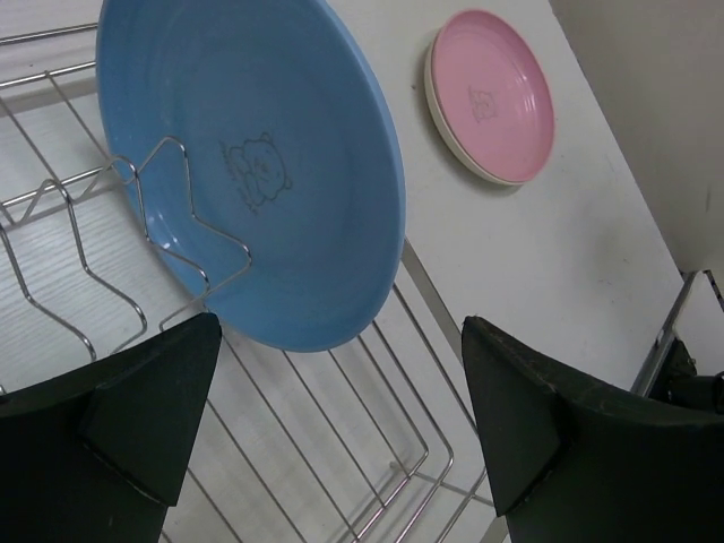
**If the robot picked up the rack at [345, 444] and set it down at the blue plate at [265, 87], would the object move farther from the camera or closer to the camera?**
closer

**Based on the image, should the gripper go left or right to retreat from the blue plate at [265, 87]?**
right

**Determine whether the rack at [345, 444] is down or up from the blue plate at [265, 87] in the image.**
down

